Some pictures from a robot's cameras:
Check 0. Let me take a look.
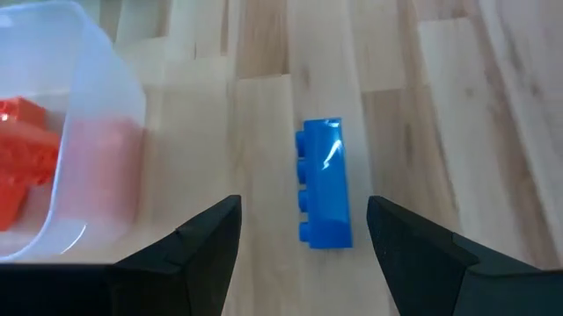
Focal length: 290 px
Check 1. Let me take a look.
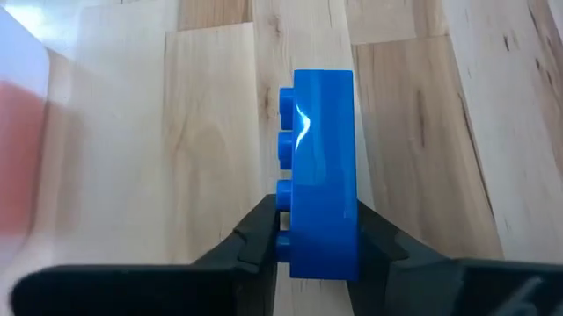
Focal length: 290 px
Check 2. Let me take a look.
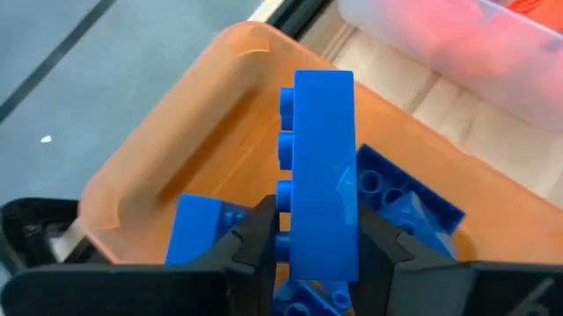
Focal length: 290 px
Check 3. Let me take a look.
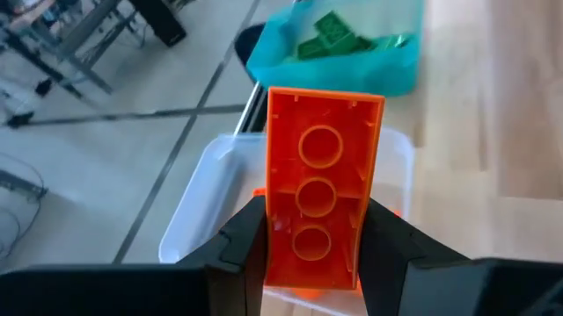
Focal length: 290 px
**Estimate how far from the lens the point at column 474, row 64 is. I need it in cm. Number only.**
28.4

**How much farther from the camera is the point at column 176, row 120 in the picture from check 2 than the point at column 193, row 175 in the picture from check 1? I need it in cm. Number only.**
3.0

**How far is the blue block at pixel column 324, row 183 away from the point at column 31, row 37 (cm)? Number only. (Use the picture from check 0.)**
18.8

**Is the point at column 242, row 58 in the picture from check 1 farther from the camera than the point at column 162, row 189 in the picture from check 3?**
no

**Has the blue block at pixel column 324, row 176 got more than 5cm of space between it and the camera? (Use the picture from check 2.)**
yes

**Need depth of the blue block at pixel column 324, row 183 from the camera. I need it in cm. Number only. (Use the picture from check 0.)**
13.8

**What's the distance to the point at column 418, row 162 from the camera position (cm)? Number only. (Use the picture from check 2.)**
14.8

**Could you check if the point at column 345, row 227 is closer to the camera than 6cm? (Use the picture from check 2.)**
no

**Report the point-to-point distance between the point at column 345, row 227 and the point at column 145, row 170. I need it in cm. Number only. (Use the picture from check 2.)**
12.3

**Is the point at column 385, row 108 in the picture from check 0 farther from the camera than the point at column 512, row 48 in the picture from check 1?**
yes

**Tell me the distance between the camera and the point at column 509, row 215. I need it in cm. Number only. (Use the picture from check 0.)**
15.5

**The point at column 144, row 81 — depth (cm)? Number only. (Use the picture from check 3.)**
268.1

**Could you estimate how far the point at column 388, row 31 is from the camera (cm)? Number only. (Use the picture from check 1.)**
12.8

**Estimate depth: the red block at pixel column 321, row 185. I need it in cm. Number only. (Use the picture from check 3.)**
8.6

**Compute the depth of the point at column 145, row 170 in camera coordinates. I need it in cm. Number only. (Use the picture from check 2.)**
15.9

